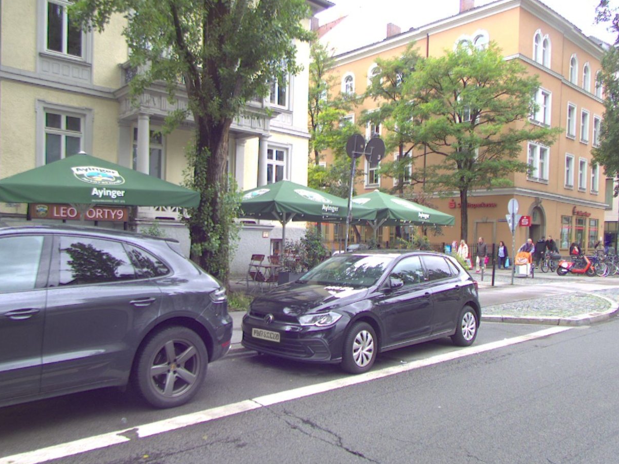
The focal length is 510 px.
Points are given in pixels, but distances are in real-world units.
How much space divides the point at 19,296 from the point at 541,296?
13.7m

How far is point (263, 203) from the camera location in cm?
1153

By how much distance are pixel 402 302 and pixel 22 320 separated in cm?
442

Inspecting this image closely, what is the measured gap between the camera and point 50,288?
3.82 meters

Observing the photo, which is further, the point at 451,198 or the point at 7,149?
the point at 451,198

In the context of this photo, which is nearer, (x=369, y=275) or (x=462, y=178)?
(x=369, y=275)

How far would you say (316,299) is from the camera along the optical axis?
19.8ft

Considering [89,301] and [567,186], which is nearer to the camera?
[89,301]

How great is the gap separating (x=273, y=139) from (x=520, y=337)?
532 inches

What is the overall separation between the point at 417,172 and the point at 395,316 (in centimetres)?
3412

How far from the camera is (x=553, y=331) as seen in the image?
9.42m

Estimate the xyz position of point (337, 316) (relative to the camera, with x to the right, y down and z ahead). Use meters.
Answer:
(0.31, 0.95, 5.96)

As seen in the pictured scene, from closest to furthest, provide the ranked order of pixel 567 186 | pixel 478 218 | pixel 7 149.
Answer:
pixel 7 149 < pixel 478 218 < pixel 567 186

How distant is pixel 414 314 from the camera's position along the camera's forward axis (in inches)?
266

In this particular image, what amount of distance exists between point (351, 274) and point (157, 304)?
4.28m

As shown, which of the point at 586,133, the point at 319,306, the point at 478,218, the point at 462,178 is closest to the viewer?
the point at 319,306

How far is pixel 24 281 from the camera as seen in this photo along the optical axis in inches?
146

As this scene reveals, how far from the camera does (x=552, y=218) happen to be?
3760 cm

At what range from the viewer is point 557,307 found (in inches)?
460

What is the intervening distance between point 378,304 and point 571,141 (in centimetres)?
3932

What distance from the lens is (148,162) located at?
14753 mm

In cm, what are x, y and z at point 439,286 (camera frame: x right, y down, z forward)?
(180, 73, 722)

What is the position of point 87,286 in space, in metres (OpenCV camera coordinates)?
(-1.82, 0.43, 4.04)
